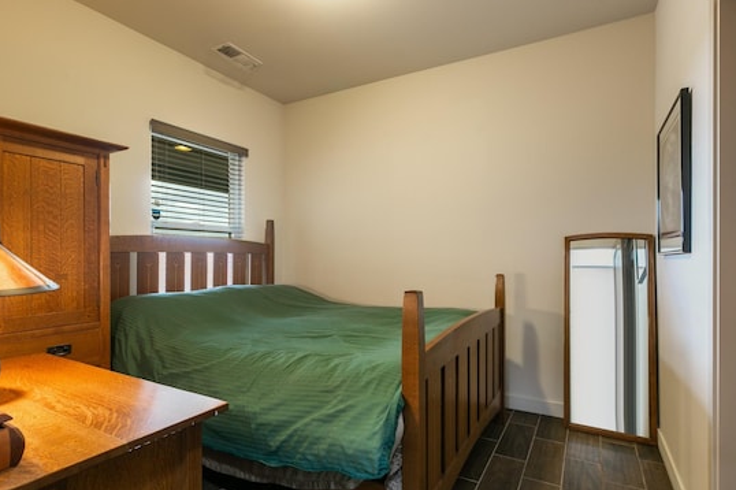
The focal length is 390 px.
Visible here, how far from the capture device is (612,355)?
2.45 m

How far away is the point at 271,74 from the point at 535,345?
3.01m

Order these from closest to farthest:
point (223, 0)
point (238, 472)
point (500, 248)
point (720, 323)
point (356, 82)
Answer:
1. point (720, 323)
2. point (238, 472)
3. point (223, 0)
4. point (500, 248)
5. point (356, 82)

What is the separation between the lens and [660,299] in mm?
2241

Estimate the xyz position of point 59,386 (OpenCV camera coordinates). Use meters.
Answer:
(-0.98, 0.45, 1.23)

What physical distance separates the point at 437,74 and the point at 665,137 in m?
1.73

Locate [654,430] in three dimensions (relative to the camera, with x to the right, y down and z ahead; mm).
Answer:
(1677, 1087, 2223)

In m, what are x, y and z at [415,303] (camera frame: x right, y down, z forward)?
(0.16, 0.20, 1.33)

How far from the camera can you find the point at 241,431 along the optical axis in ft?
5.15

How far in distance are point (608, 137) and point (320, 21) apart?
2.05 meters

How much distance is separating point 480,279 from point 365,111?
5.90ft

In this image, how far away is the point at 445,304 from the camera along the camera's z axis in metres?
3.08

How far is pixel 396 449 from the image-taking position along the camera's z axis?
1.37 metres

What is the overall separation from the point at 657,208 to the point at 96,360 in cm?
319

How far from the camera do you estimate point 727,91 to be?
124cm

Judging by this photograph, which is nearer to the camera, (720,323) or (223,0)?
(720,323)

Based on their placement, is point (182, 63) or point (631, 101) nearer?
point (631, 101)

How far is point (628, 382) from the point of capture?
2.37 metres

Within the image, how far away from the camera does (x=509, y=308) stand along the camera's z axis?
9.36ft

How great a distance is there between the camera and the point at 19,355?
1662 mm

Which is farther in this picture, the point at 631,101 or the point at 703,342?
the point at 631,101

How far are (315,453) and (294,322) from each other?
4.05ft

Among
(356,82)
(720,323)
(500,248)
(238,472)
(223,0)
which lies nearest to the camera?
(720,323)
